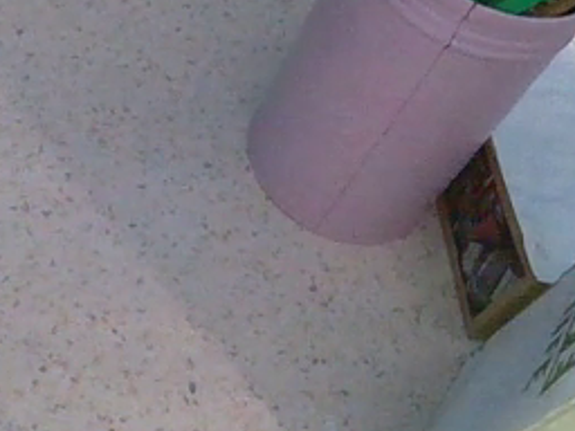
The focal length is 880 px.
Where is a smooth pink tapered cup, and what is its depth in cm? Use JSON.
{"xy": [398, 77], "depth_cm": 35.9}
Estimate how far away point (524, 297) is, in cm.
39.8
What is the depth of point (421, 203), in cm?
43.1
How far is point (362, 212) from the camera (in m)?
0.427
